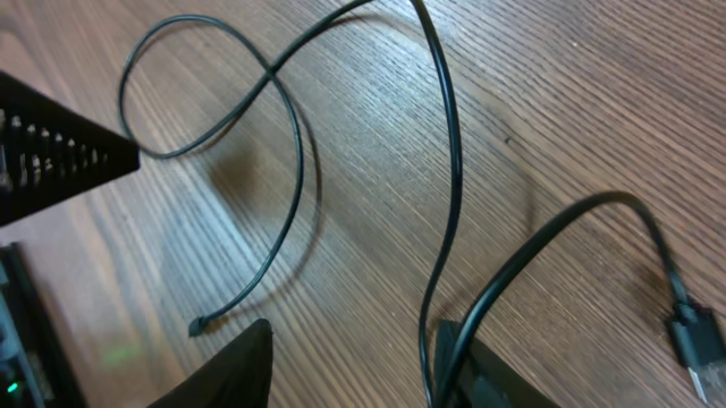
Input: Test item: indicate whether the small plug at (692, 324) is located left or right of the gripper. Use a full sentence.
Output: From the hand's current position, the small plug at (692, 324) is to the right.
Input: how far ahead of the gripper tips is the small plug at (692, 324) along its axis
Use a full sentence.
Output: The axial distance from the jaws to the small plug at (692, 324) is 2.5 centimeters.
